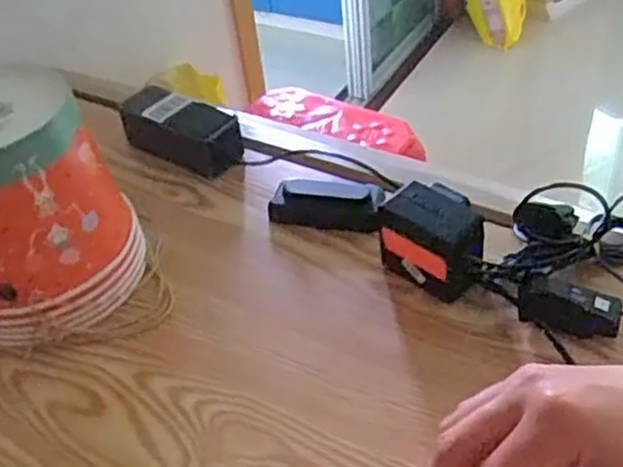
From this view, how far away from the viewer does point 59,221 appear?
0.552 m

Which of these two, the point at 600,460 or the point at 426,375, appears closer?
the point at 600,460

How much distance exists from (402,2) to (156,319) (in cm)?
178.0

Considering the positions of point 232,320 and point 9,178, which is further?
point 232,320

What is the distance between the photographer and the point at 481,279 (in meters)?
0.565

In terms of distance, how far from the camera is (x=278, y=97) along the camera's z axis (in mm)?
1143

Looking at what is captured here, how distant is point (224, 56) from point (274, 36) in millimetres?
1083

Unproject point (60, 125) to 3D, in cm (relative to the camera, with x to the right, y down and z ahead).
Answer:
(-18.4, -8.0, 55.2)

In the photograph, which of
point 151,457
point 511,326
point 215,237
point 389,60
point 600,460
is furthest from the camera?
point 389,60

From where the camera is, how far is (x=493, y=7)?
2.236m

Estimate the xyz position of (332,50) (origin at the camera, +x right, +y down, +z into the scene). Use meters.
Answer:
(0.070, -0.621, 2.443)

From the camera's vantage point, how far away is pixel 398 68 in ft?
7.521

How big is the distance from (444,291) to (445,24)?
1.889m

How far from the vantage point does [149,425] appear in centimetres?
53.2

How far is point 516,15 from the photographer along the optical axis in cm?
223.8

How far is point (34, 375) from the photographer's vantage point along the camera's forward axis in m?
0.577

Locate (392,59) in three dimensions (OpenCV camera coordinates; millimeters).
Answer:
(250, -538, 2220)

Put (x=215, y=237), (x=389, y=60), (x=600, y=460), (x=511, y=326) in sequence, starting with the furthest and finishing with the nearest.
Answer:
(x=389, y=60), (x=215, y=237), (x=511, y=326), (x=600, y=460)

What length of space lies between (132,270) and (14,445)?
6.52 inches

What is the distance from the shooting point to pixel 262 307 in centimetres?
60.4

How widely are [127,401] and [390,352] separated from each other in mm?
196

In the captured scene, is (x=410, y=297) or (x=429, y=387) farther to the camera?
(x=410, y=297)

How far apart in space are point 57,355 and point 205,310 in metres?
0.116
